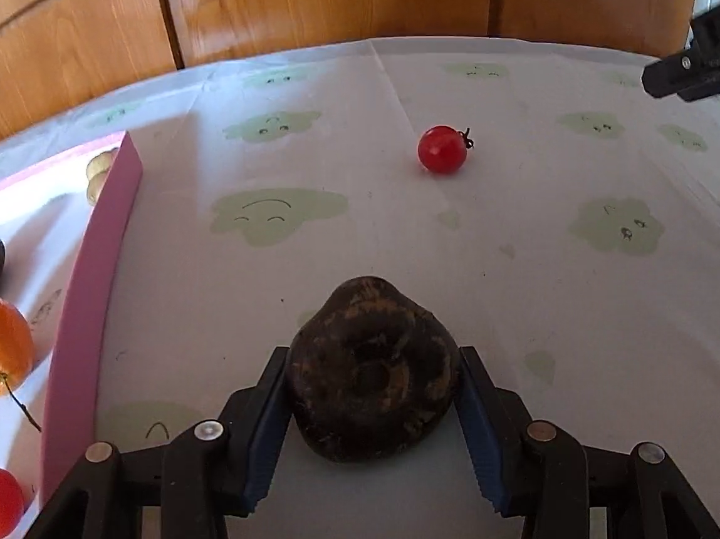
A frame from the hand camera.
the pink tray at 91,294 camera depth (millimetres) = 125
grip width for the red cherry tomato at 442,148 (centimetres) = 2.6
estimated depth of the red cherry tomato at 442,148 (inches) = 7.4
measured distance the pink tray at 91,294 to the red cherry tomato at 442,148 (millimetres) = 177
